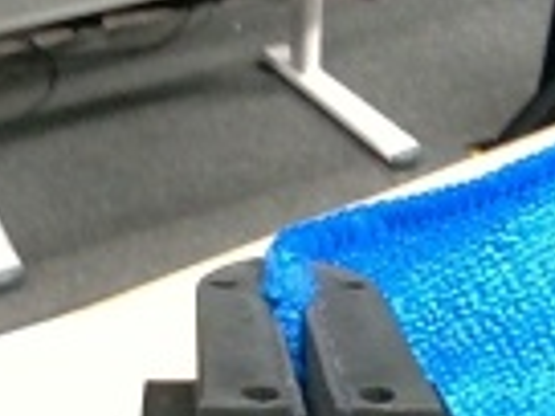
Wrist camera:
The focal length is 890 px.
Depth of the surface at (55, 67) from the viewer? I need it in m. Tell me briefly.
Estimated at 1.90m.

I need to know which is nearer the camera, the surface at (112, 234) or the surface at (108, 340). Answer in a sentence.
I'd say the surface at (108, 340).

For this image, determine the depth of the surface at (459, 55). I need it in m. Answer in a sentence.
I'd say 1.99m.

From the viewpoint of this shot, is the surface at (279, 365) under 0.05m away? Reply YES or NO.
NO

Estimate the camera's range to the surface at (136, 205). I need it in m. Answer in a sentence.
It's 1.51m away.

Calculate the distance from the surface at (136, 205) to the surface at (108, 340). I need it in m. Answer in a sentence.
My estimate is 1.16m.

